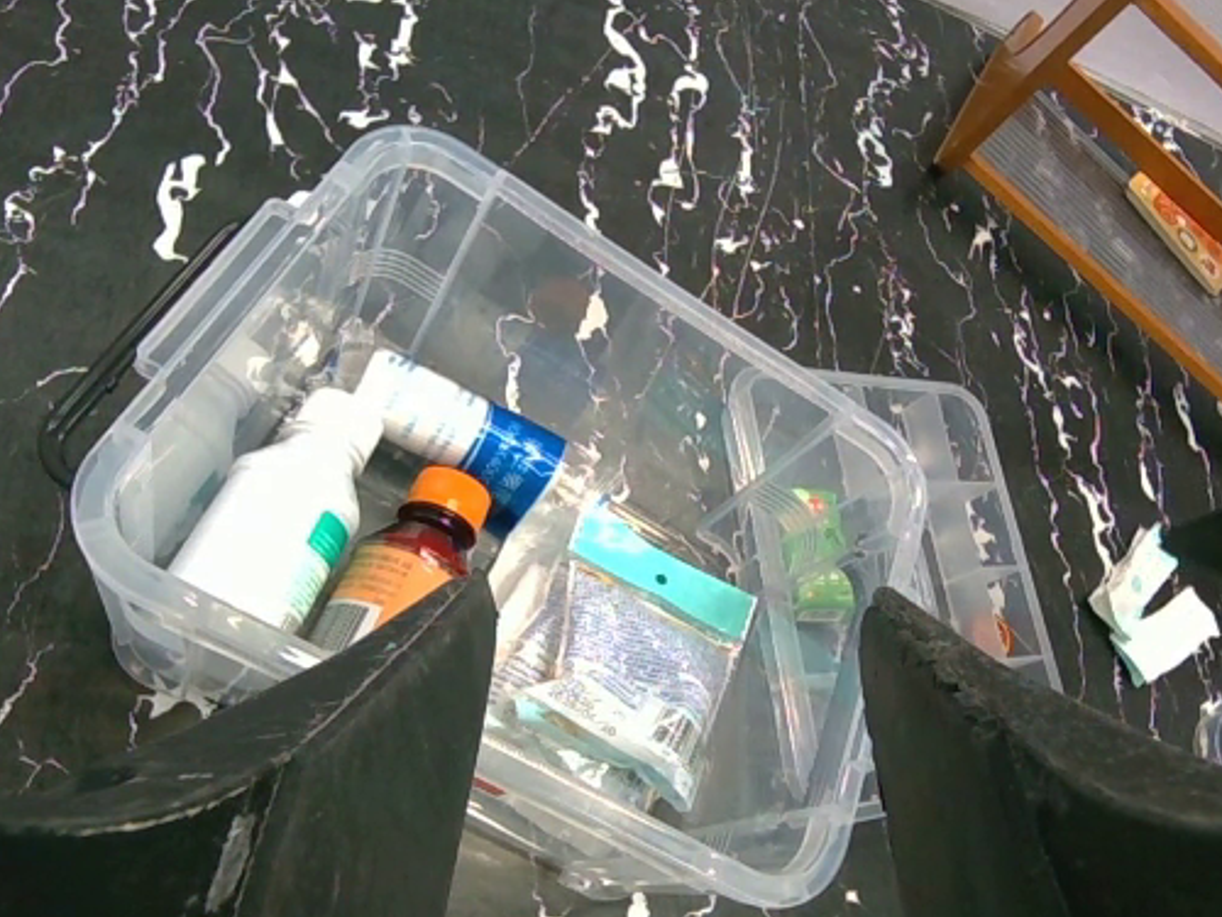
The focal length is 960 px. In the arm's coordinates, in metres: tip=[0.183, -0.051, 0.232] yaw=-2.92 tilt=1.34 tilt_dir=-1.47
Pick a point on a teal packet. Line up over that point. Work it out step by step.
Teal packet: at (656, 627)
Spot straight below the gripper: (377, 781)
Error right in the picture ≈ 0.082 m
Error up in the picture ≈ 0.054 m
Picture right, in the arm's axes = (cos(yaw), sin(yaw)) = (cos(-2.92), sin(-2.92)) = (-0.976, -0.220)
Picture up, in the arm's axes = (-sin(yaw), cos(yaw)) = (0.220, -0.976)
Move = error right × picture right + error up × picture up = 0.082 × (-0.976, -0.220) + 0.054 × (0.220, -0.976) = (-0.068, -0.071) m
Target = tip + move = (0.183, -0.051) + (-0.068, -0.071) = (0.115, -0.122) m
Distance to move = √((-0.068)² + (-0.071)²) = 0.098 m
Lined up already (within 0.02 m)? 0.098 ≥ 0.02, so no
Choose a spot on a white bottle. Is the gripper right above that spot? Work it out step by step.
White bottle: at (265, 548)
Spot straight below the gripper: (377, 781)
Error right in the picture ≈ -0.052 m
Error up in the picture ≈ 0.061 m
Picture right, in the arm's axes = (cos(yaw), sin(yaw)) = (cos(-2.92), sin(-2.92)) = (-0.976, -0.220)
Picture up, in the arm's axes = (-sin(yaw), cos(yaw)) = (0.220, -0.976)
Move = error right × picture right + error up × picture up = -0.052 × (-0.976, -0.220) + 0.061 × (0.220, -0.976) = (0.064, -0.048) m
Target = tip + move = (0.183, -0.051) + (0.064, -0.048) = (0.247, -0.099) m
Distance to move = √(0.064² + (-0.048)²) = 0.080 m
Lined up (within 0.02 m)? 0.080 ≥ 0.02, so no
